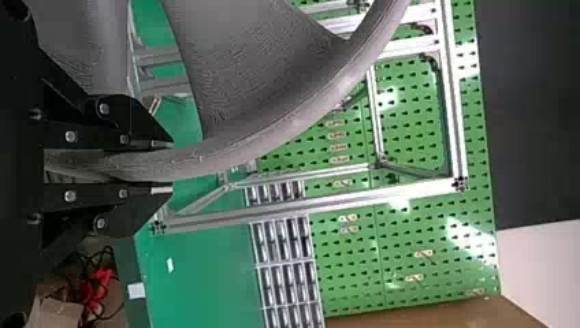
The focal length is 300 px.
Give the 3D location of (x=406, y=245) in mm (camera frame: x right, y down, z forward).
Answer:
(494, 337, 1260)

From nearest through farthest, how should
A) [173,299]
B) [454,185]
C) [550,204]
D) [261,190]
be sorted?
[454,185], [173,299], [261,190], [550,204]

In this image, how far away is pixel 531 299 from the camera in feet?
4.485

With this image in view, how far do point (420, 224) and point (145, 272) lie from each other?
3.765ft

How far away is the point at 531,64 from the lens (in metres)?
1.258

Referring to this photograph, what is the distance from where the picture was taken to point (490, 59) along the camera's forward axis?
125.3 centimetres

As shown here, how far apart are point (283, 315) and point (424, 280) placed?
0.628 m

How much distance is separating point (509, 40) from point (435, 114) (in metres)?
0.469

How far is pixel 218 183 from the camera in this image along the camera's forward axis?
2.554ft

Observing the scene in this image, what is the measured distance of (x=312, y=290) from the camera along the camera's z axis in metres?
1.110

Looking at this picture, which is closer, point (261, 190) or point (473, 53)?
point (261, 190)

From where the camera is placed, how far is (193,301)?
0.513 m

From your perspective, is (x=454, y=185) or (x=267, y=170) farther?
(x=267, y=170)

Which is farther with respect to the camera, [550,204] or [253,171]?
[550,204]

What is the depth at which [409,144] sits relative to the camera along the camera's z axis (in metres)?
1.223

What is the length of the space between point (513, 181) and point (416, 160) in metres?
0.483

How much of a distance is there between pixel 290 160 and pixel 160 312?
883 mm

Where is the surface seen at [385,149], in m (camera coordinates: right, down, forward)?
(0.389, -0.071, 1.227)

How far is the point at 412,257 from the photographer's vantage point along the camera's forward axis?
126.3 centimetres

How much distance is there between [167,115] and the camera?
543 millimetres

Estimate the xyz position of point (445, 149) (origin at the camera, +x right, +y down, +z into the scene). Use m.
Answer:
(0.212, -0.024, 0.404)

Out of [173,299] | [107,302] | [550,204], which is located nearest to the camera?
[173,299]

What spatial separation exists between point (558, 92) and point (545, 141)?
21.8 cm
